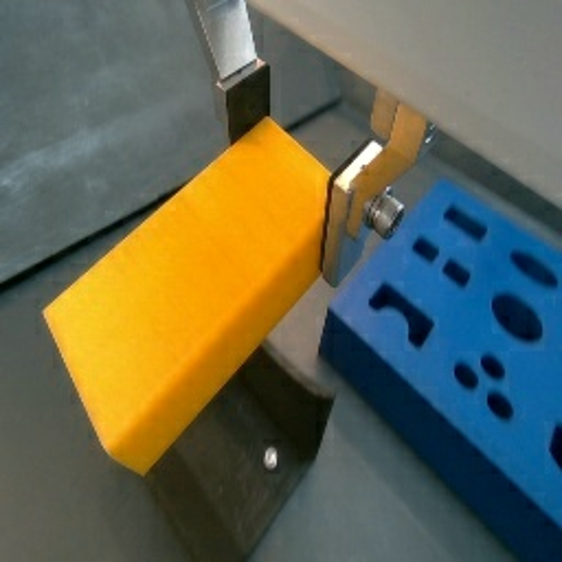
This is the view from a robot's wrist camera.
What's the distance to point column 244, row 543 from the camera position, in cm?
22.7
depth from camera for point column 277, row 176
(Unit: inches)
5.2
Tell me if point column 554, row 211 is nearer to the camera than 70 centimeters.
yes
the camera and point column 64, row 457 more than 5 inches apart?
yes
